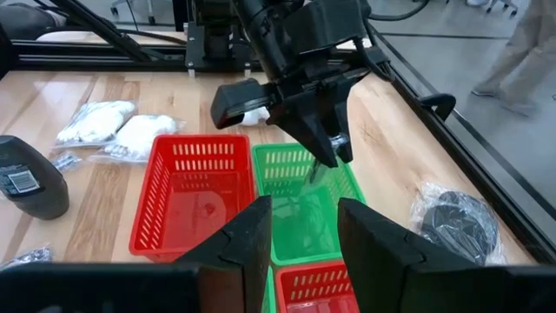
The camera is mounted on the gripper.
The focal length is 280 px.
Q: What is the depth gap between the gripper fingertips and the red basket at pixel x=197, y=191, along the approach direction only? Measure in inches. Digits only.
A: 8.8
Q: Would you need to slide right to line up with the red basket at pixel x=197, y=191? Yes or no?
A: no
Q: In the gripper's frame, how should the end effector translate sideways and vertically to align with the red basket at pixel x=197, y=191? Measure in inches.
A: left by 4.5, down by 4.3
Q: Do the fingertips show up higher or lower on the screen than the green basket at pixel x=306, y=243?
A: higher
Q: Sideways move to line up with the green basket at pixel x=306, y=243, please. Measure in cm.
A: right by 2.1
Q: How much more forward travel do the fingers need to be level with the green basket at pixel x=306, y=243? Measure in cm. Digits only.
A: 17.1
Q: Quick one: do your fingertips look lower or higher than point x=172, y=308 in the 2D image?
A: higher
